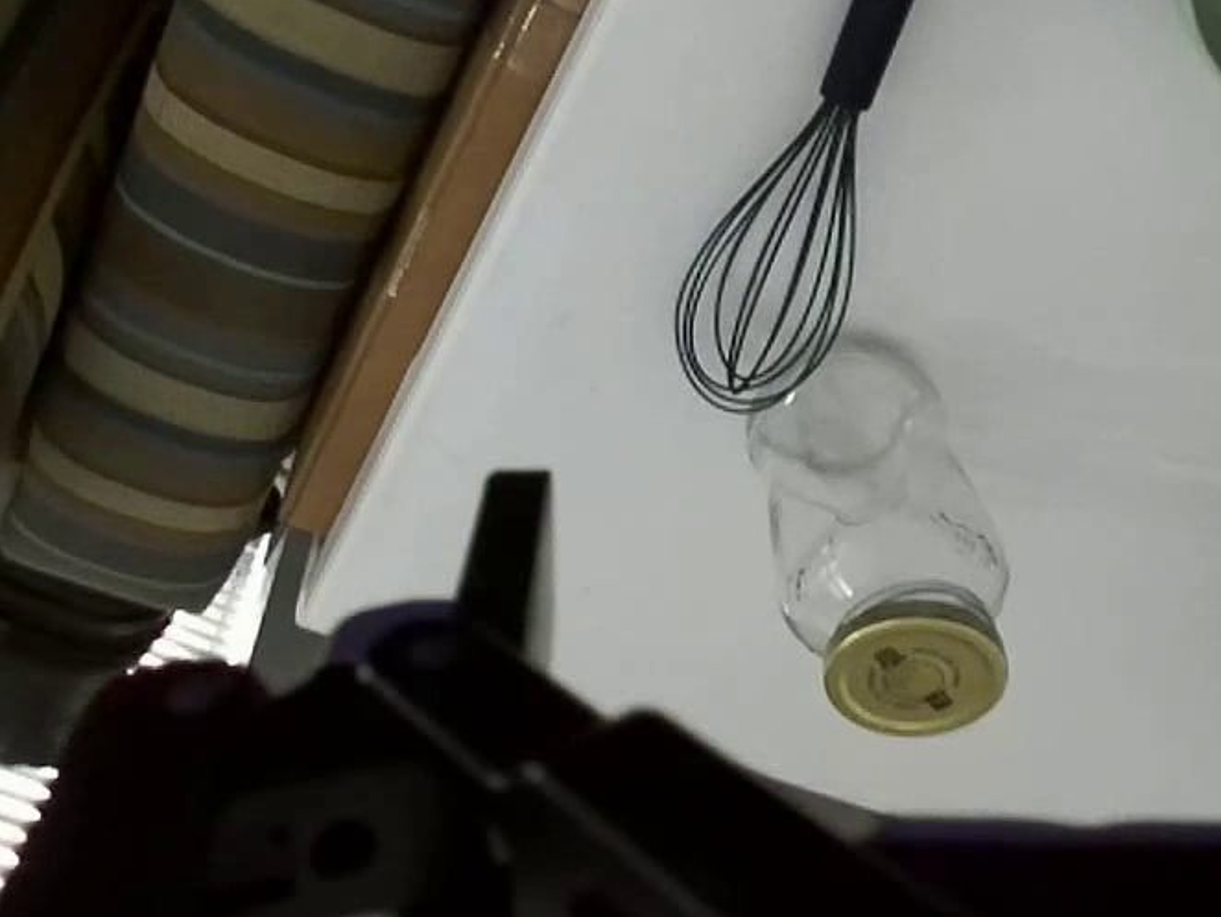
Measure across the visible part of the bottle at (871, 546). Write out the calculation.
Real span: about 8.4 cm
Opposite edges: (778, 586), (978, 501)
Apparent span = sqrt((978 - 778)^2 + (586 - 501)^2) = 217 px
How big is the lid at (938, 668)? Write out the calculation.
Real span: about 6.5 cm
Opposite edges: (825, 668), (1006, 668)
Apparent span = 1006 - 825 = 181 px
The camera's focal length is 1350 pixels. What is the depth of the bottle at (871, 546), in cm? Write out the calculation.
Distance from the camera = focal length * real span / apparent span = 1350 * 8.4 / 217 = 52.3 cm
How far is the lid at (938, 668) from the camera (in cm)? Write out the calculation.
Distance from the camera = focal length * real span / apparent span = 1350 * 6.5 / 181 = 48.5 cm
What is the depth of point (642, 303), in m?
0.61
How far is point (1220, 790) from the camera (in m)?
0.82
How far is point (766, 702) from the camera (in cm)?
74.8
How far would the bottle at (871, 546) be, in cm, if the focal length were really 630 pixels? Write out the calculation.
Distance from the camera = focal length * real span / apparent span = 630 * 8.4 / 217 = 24.4 cm
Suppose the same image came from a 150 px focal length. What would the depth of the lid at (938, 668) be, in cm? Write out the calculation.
Distance from the camera = focal length * real span / apparent span = 150 * 6.5 / 181 = 5.4 cm
